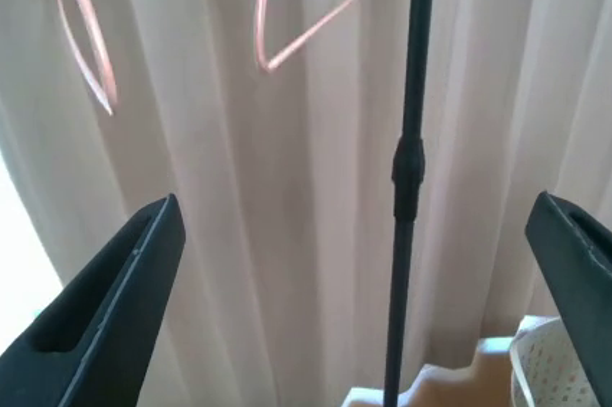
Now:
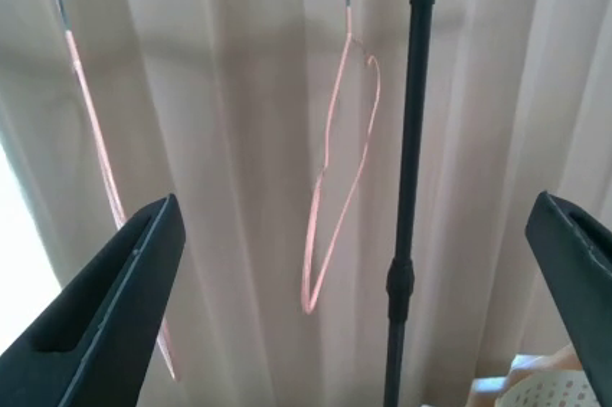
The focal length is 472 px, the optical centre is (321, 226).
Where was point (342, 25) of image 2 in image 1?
out of view
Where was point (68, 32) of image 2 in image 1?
out of view
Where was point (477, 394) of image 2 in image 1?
[482, 355]
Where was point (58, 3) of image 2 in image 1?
out of view
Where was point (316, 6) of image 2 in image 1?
out of view
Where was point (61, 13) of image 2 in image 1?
out of view
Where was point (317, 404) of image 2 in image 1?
[313, 357]
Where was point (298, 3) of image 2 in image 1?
out of view
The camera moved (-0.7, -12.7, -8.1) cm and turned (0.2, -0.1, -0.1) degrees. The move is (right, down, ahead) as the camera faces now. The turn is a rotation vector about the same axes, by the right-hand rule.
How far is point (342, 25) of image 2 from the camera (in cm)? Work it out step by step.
In image 1: out of view, so can't triangulate
Depth by eye ≈ 61.7 cm
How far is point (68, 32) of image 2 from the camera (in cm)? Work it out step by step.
In image 1: out of view, so can't triangulate
Depth by eye ≈ 52.2 cm
